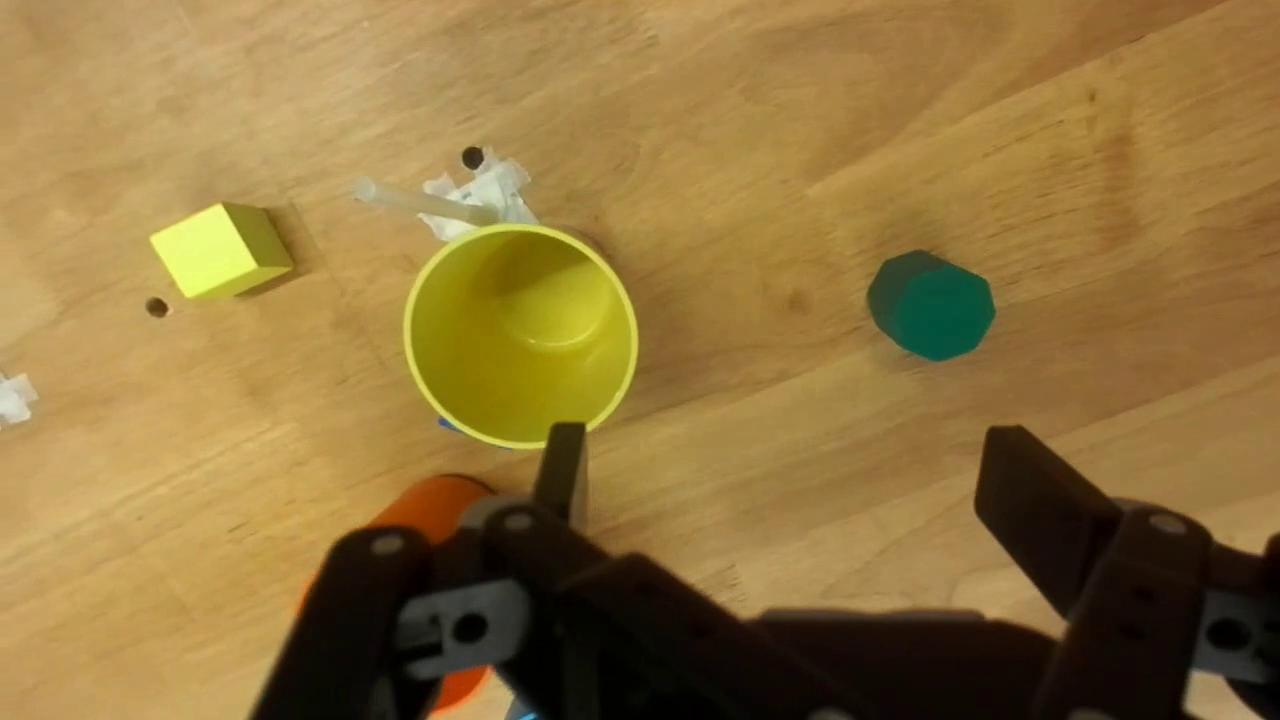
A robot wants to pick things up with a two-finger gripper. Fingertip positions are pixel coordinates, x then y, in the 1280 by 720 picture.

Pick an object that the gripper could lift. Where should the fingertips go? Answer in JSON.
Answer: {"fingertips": [[876, 358], [962, 237]]}

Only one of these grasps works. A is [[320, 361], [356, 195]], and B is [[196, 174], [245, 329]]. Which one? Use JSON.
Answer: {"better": "B", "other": "misses"}

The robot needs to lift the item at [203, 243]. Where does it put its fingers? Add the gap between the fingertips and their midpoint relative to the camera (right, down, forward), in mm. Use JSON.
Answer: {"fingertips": [[140, 223], [334, 272]], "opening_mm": 83, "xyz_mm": [-173, -50, 313]}

